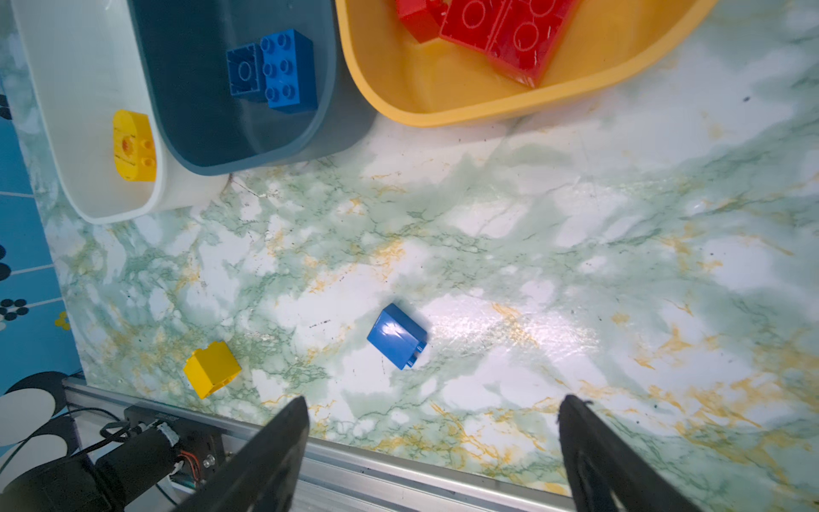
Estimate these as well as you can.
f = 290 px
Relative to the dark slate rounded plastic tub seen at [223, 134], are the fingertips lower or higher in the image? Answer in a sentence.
In the image, the fingertips appear lower than the dark slate rounded plastic tub seen at [223, 134].
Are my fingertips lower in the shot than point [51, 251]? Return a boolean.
True.
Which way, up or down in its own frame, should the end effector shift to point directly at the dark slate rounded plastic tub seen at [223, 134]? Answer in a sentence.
In the gripper's own frame, the vertical direction toward the dark slate rounded plastic tub seen at [223, 134] is up.
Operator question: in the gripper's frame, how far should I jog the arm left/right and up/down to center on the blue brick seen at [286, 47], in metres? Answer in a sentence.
In gripper coordinates, pointing the fingers straight at the blue brick seen at [286, 47] calls for a shift of 0.104 metres to the left and 0.117 metres up.
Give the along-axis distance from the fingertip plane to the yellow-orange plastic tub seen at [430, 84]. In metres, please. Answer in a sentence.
Looking down the gripper's axis, the fingertips are behind the yellow-orange plastic tub seen at [430, 84] by 0.163 metres.
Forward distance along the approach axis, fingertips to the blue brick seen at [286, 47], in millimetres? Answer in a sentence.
Along the tool axis, the blue brick seen at [286, 47] sits beyond the tool tip by 190 millimetres.
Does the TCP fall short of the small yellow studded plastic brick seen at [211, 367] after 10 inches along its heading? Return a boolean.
false
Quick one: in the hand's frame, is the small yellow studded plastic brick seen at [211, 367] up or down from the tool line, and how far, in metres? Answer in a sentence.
The up/down move of the end effector in its own frame that lines it up with the small yellow studded plastic brick seen at [211, 367] is 0.155 metres down.
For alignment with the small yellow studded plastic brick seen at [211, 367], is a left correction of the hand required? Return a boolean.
true
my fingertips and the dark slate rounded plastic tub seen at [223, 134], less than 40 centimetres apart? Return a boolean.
true
